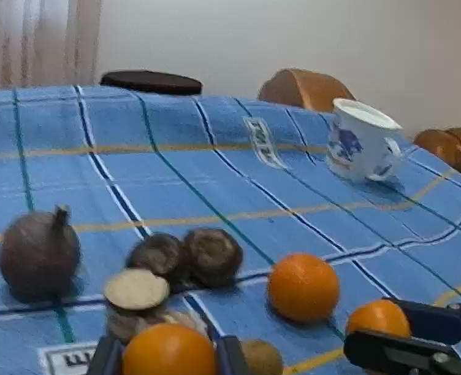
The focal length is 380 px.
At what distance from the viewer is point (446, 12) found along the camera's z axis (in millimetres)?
2415

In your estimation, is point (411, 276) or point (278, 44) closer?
point (411, 276)

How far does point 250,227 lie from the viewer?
318mm

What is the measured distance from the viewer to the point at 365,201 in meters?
0.45

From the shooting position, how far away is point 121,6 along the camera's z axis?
2315 millimetres

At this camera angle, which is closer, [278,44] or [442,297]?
[442,297]

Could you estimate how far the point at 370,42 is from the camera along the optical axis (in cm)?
250.0

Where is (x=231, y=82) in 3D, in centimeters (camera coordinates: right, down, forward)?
(2.7, -74.2, 260.4)

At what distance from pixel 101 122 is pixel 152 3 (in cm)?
230.2

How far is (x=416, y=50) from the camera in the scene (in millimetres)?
2531

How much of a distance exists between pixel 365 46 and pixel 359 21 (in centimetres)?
19.0

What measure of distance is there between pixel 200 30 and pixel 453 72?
2.02 meters

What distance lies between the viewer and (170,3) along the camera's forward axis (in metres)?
2.37

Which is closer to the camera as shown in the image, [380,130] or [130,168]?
[130,168]

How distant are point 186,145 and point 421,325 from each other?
1.147ft

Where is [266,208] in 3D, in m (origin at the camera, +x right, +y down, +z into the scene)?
(0.035, 0.019, 0.361)

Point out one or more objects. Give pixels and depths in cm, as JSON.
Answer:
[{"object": "blue checked tablecloth", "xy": [302, 202], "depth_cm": 39.5}, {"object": "purple onion-like bulb", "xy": [40, 260], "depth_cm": 17.5}]

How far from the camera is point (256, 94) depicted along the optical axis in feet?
8.63
